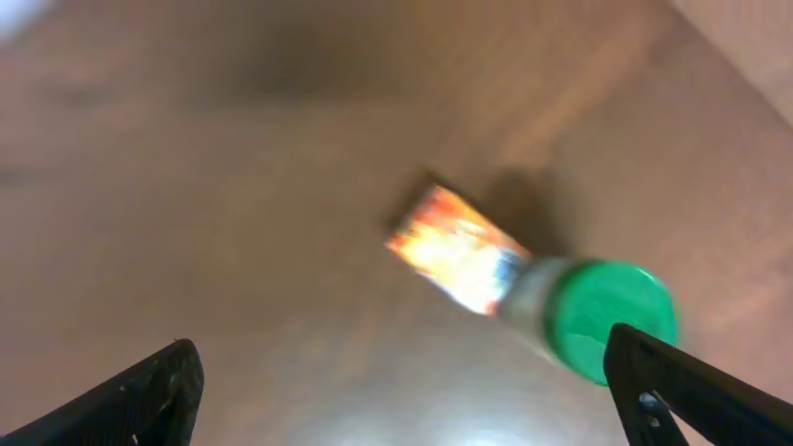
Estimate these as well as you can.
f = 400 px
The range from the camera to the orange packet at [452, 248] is 26.0 cm.
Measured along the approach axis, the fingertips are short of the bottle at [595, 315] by 9.7 cm.
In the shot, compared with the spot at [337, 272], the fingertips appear lower.
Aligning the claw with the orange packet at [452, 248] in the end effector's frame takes 3.8 cm to the right and 5.3 cm down.
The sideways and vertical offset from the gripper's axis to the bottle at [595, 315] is 10.4 cm to the right and 5.9 cm down.
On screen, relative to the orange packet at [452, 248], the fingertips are lower.
